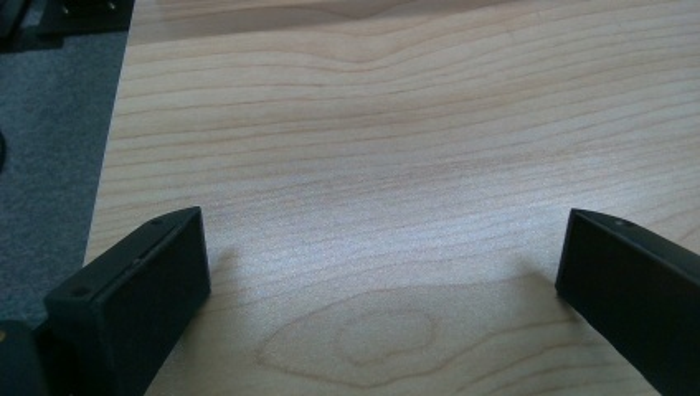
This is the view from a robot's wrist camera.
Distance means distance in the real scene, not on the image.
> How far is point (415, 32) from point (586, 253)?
0.10 meters
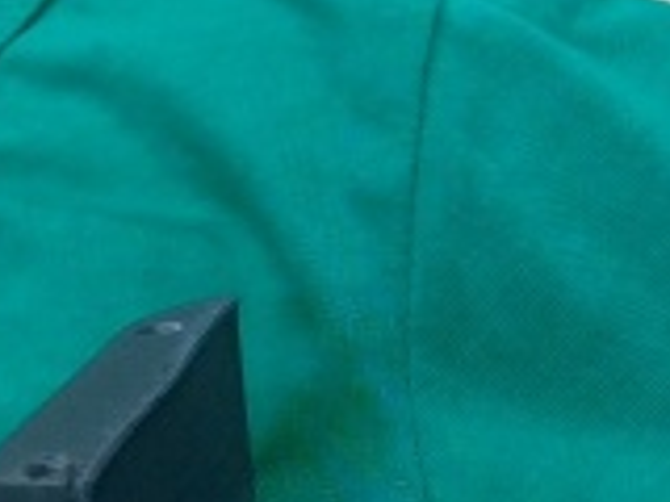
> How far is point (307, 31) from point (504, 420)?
0.05 meters
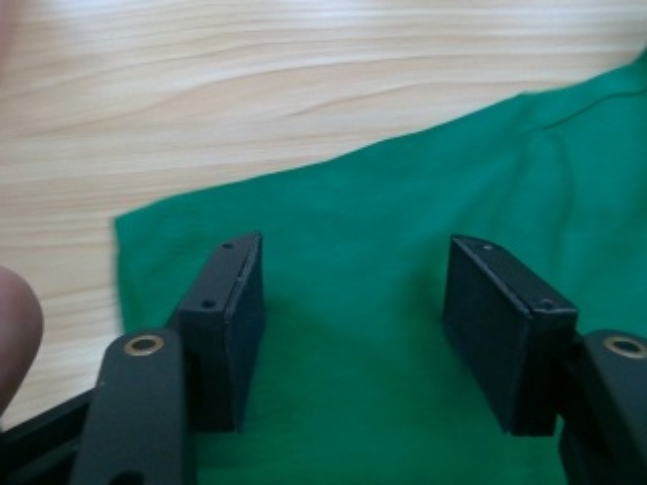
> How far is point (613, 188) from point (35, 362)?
0.16 meters
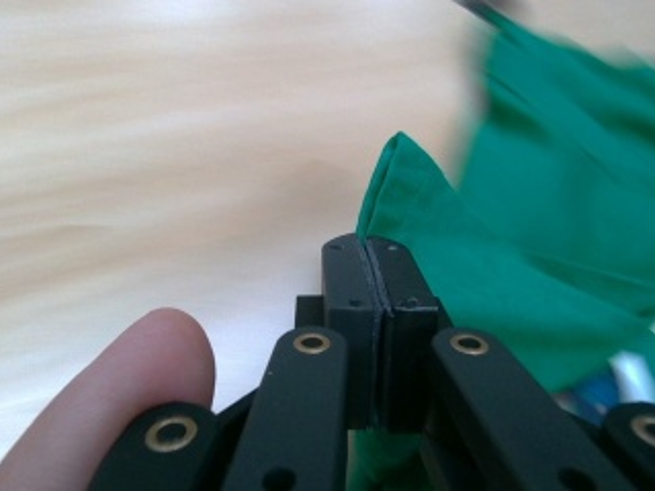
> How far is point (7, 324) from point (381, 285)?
0.13 meters
